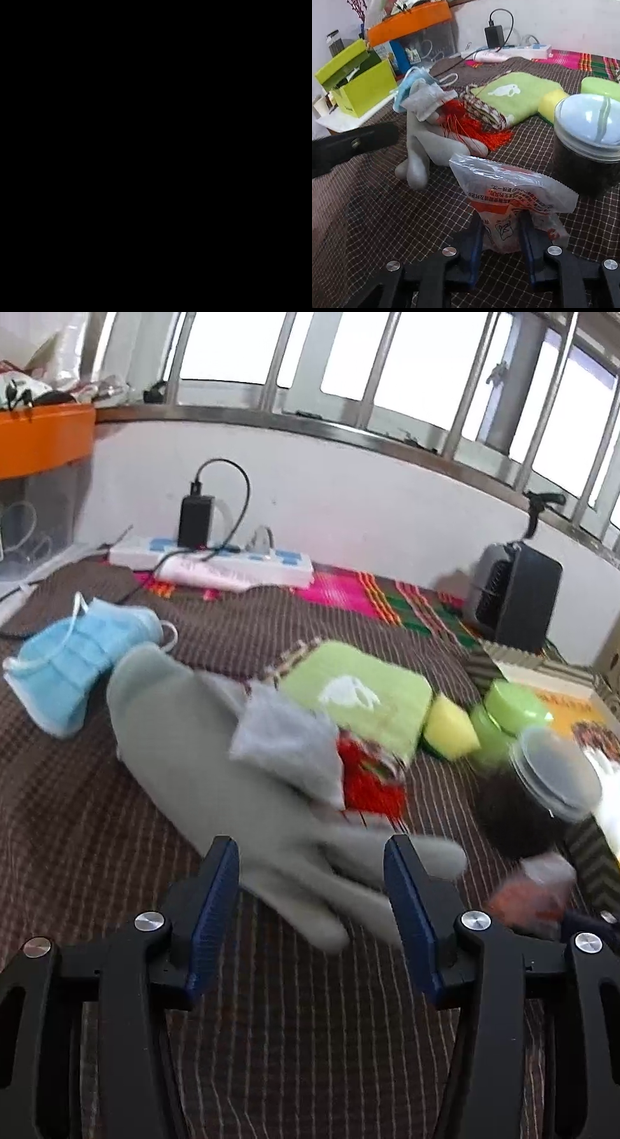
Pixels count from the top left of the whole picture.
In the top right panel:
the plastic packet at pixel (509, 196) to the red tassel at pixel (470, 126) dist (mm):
111
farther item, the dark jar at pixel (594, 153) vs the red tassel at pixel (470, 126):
red tassel
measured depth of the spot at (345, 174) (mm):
254
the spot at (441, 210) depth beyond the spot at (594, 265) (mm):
103
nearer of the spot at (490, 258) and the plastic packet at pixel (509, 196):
plastic packet at pixel (509, 196)
